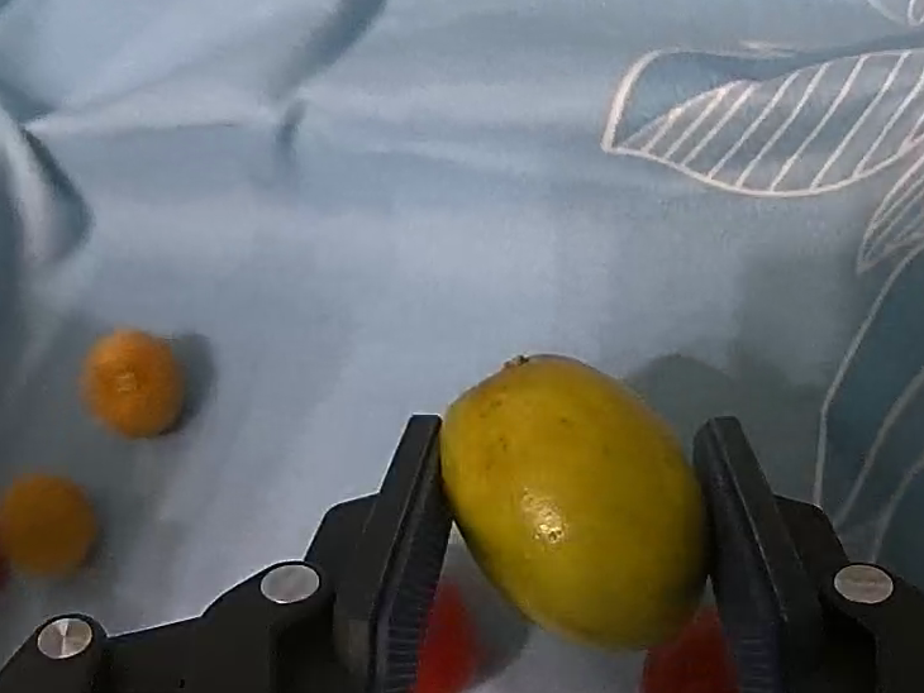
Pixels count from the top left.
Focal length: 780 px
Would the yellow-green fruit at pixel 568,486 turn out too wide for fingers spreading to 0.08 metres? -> Nope
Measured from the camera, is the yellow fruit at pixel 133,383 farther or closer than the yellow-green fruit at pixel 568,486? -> Farther
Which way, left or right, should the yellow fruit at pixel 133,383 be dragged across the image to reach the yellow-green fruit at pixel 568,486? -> Right
